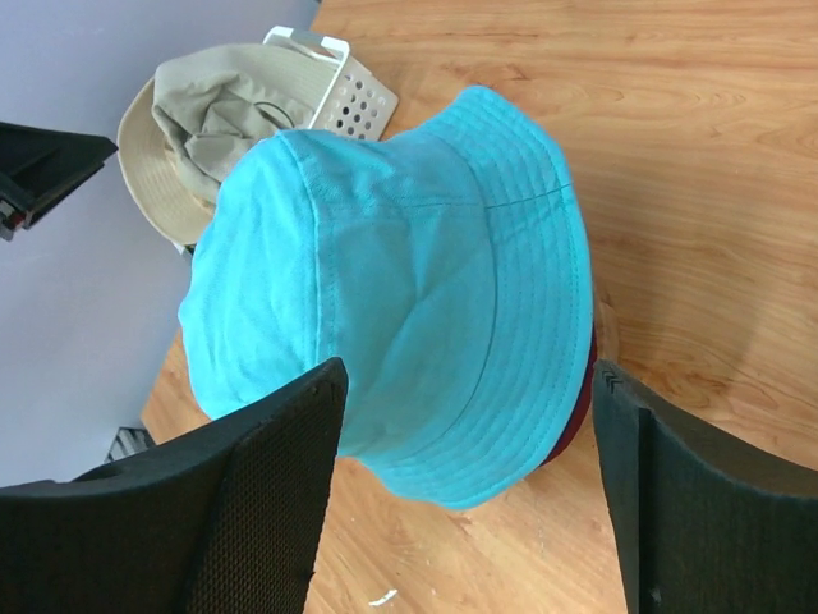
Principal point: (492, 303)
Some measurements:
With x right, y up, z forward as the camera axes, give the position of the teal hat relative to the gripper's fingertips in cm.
(-3.4, 3.8, 7.8)
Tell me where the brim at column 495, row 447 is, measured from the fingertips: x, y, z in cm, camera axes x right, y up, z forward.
(0.8, -5.2, 12.5)
